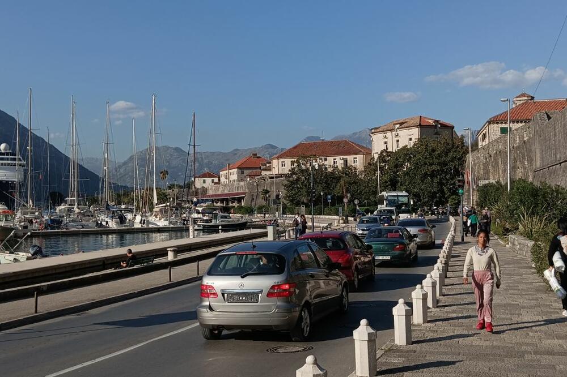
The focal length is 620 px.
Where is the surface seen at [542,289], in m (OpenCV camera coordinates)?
(6.05, 2.36, 14.41)

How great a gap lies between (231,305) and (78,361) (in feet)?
7.85

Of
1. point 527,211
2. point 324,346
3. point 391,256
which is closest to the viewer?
point 324,346

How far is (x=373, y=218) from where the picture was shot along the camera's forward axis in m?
40.6

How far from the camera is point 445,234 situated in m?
44.5

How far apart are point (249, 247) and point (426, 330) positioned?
3188mm

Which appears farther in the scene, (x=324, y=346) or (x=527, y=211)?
(x=527, y=211)

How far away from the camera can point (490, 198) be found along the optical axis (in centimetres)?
4350

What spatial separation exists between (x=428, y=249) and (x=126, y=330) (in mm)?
21914

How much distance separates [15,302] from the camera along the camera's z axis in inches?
603

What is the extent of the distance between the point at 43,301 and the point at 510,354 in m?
11.6

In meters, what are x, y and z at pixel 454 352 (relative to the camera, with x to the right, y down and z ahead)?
(2.33, 2.23, 8.40)

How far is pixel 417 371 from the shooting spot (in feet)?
24.5

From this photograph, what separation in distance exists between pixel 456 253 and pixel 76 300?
16133 mm

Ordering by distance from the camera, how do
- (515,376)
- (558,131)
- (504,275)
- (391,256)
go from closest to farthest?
(515,376) → (504,275) → (391,256) → (558,131)

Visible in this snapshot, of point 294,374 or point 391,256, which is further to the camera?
point 391,256

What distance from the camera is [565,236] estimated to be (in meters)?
10.2

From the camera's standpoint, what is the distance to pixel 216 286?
32.1 ft

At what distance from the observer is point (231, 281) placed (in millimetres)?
9734

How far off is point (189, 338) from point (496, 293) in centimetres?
729

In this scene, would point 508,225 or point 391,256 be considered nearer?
point 391,256

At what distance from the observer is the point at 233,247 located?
422 inches

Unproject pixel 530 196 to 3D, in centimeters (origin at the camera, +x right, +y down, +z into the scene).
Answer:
(1080, 33, 2697)
